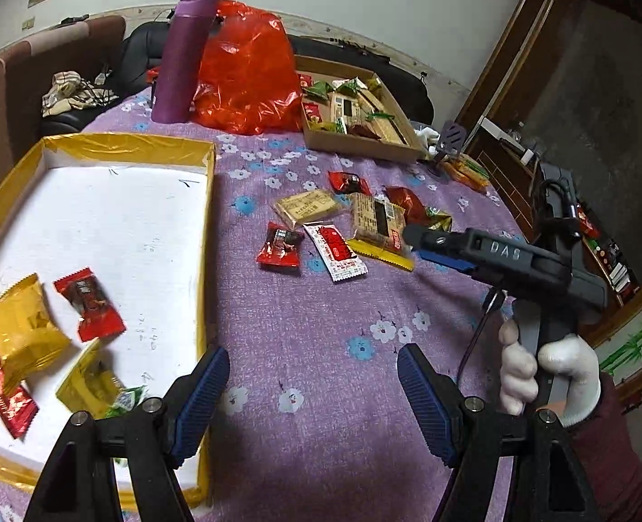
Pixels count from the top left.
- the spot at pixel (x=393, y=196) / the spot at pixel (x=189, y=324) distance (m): 0.303
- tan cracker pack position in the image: (x=308, y=206)
